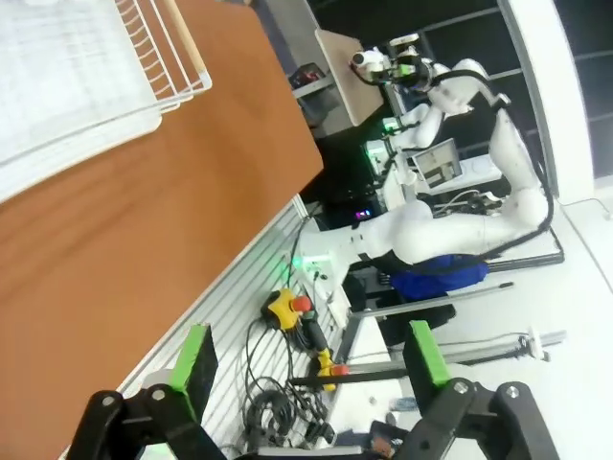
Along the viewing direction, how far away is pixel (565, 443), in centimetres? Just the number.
116.9
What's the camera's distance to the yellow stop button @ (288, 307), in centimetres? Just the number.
81.7
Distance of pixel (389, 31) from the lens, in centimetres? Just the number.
326.9
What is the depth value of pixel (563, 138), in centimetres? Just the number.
275.4
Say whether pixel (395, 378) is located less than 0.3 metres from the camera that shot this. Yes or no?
No
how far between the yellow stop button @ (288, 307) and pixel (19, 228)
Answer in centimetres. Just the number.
61.5
